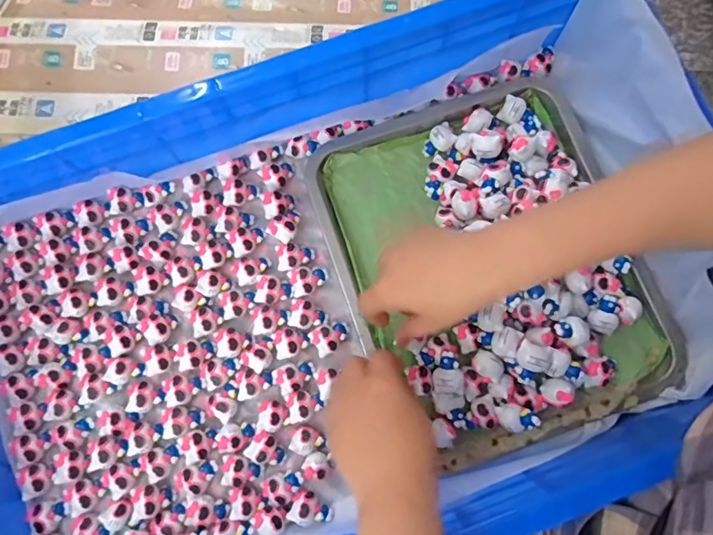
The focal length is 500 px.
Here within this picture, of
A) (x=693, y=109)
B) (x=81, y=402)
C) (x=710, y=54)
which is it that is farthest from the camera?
(x=710, y=54)

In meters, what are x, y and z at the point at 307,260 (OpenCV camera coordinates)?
(-0.045, -0.007, 0.465)

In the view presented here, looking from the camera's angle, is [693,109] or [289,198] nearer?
[693,109]

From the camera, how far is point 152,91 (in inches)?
22.03

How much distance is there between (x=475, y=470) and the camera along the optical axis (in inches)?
16.33

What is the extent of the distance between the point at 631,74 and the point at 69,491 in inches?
23.17

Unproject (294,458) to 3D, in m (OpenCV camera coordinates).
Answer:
(-0.053, 0.163, 0.438)

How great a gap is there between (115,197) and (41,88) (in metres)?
0.192

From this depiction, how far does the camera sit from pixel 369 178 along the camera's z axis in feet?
1.583

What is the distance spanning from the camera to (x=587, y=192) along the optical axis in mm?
310

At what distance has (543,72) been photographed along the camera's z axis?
507 millimetres

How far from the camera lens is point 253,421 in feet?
1.474

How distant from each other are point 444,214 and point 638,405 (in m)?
0.231

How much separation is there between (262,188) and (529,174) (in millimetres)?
253

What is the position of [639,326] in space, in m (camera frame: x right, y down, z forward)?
(0.252, 0.052, 0.447)

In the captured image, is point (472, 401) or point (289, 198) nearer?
point (472, 401)

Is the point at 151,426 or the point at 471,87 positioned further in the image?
the point at 471,87

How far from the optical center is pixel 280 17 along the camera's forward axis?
1.916ft

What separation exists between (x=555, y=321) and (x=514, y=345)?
44 millimetres

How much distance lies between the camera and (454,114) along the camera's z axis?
483 millimetres

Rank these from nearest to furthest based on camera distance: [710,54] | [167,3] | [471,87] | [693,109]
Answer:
[693,109] < [471,87] < [167,3] < [710,54]

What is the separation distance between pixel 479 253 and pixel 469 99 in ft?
0.693

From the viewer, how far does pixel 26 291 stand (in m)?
0.459
